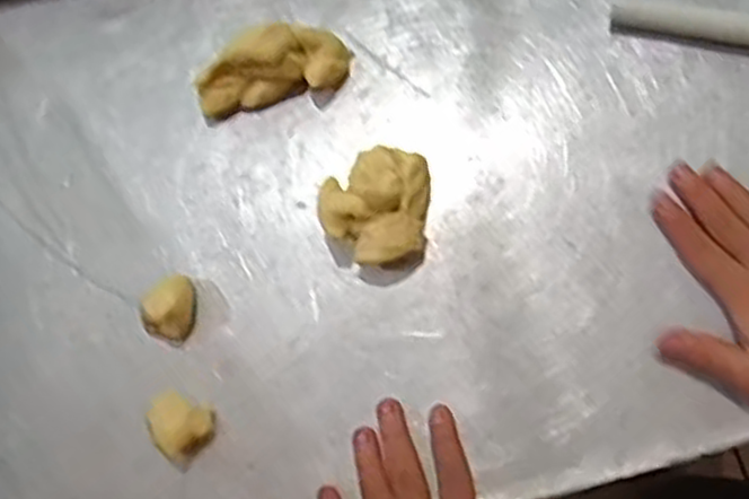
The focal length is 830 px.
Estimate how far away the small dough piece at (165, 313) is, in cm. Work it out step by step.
Opposite edges: (177, 273), (177, 344)
Actual span ≈ 4.3 cm
Apparent span = 344 − 273 = 71 px
Depth = focal length × actual span ÷ apparent span = 830 × 4.3 ÷ 71 = 50.3 cm
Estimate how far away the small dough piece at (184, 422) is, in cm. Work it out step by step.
Opposite edges: (177, 391), (177, 462)
Actual span ≈ 4.1 cm
Apparent span = 462 − 391 = 71 px
Depth = focal length × actual span ÷ apparent span = 830 × 4.1 ÷ 71 = 47.9 cm
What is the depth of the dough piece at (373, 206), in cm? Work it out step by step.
Opposite edges: (376, 145), (376, 268)
Actual span ≈ 7.5 cm
Apparent span = 268 − 145 = 123 px
Depth = focal length × actual span ÷ apparent span = 830 × 7.5 ÷ 123 = 50.6 cm
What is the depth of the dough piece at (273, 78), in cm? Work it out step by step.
Opposite edges: (195, 88), (348, 48)
Actual span ≈ 10.2 cm
Apparent span = √((348 − 195)² + (88 − 48)²) = 158 px
Depth = focal length × actual span ÷ apparent span = 830 × 10.2 ÷ 158 = 53.6 cm
